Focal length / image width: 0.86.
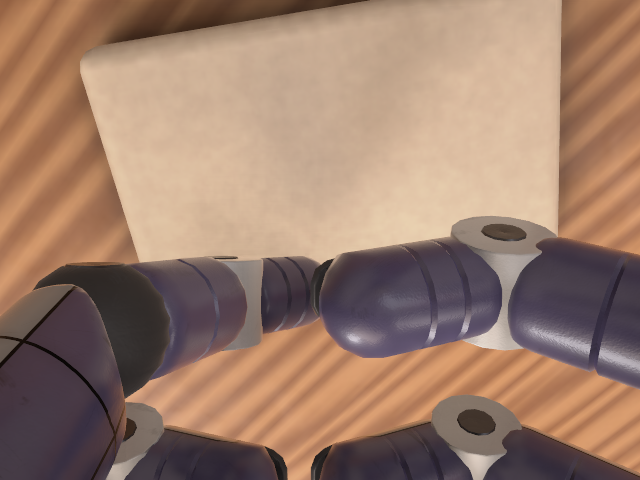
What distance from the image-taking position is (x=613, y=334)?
0.372 ft

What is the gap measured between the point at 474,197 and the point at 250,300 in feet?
0.359

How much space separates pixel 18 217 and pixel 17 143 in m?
0.034

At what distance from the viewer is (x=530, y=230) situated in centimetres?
13.8

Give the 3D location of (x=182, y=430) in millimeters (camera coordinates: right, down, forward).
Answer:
(-40, 55, 160)

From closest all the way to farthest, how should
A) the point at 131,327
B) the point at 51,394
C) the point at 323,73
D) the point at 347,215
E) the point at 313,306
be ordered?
the point at 51,394 → the point at 131,327 → the point at 313,306 → the point at 323,73 → the point at 347,215

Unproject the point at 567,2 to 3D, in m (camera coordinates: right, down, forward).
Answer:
(0.099, -0.095, 0.220)

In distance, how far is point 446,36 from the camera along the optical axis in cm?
20.0

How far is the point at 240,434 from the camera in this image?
0.981ft

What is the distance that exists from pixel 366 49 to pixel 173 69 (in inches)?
2.78

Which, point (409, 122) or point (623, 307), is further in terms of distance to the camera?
point (409, 122)

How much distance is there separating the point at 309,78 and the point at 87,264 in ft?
0.384

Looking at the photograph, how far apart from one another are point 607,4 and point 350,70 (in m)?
0.110

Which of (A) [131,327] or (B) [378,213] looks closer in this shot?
(A) [131,327]

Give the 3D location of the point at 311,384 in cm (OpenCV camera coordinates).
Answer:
(-0.4, 7.5, 28.8)

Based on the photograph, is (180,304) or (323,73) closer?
(180,304)

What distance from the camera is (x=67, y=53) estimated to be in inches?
8.71

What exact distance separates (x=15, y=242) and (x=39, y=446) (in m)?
0.206

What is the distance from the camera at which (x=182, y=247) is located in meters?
0.228

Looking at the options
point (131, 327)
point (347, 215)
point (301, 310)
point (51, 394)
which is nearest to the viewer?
point (51, 394)

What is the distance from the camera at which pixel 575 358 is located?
122 millimetres

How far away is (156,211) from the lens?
0.728 ft

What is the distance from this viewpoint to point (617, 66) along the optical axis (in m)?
0.231
